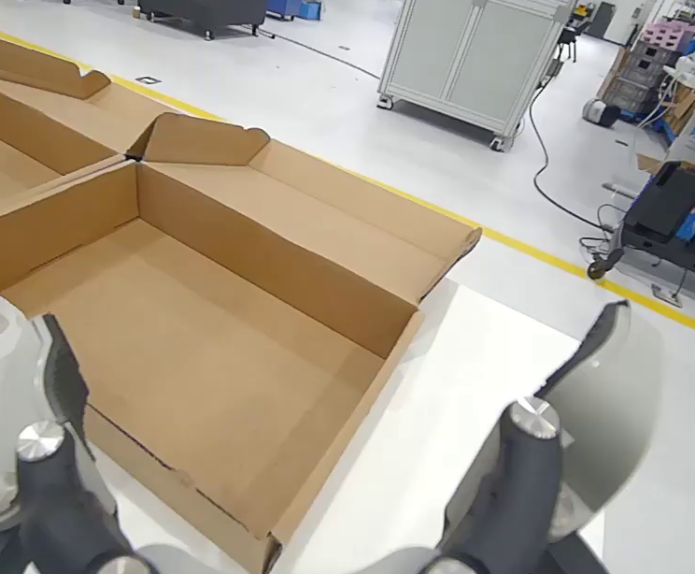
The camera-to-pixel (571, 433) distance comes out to 9 cm.
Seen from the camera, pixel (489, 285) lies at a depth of 172 cm.
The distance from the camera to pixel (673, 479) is 121 cm.
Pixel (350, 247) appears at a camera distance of 46 cm.
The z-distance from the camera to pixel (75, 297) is 38 cm.
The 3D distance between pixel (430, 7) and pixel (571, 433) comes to 340 cm.
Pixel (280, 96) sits 290 cm from the camera.
